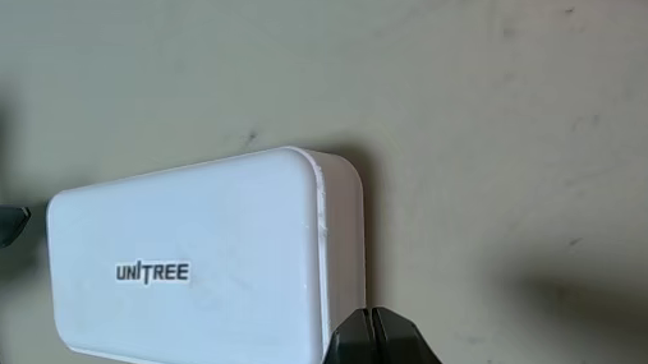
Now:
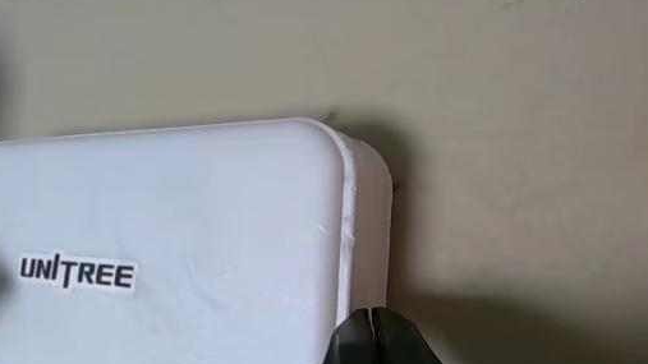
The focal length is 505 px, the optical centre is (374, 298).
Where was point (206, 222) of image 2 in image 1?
[203, 221]
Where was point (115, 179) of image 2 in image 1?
[143, 202]
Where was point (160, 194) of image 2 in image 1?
[173, 207]
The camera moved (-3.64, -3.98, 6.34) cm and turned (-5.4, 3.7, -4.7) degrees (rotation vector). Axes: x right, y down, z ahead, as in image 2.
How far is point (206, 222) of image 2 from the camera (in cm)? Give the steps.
In image 1: (203, 221)
Lens distortion: small
Without the rotation = (203, 221) rotated by (5.4, -3.7, 4.7) degrees = (171, 153)
Parallax in y = 153 − 222 = -69 px
Pixels from centre = 153 − 298 = -145 px
Depth = (focal length × move down − pixels from centre × move ahead) ÷ parallax = (505 × (-3.98) − (-145) × 6.34) ÷ (-69) = (-2009.9 − (-919.3)) ÷ (-69) = -1090.6 ÷ (-69) = 15.8 cm
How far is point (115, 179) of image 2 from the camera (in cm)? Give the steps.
In image 1: (143, 202)
Lens distortion: small
Without the rotation = (143, 202) rotated by (5.4, -3.7, 4.7) degrees = (107, 126)
Parallax in y = 126 − 179 = -53 px
Pixels from centre = 126 − 298 = -172 px
Depth = (focal length × move down − pixels from centre × move ahead) ÷ parallax = (505 × (-3.98) − (-172) × 6.34) ÷ (-53) = (-2009.9 − (-1090.48)) ÷ (-53) = -919.42 ÷ (-53) = 17.3 cm
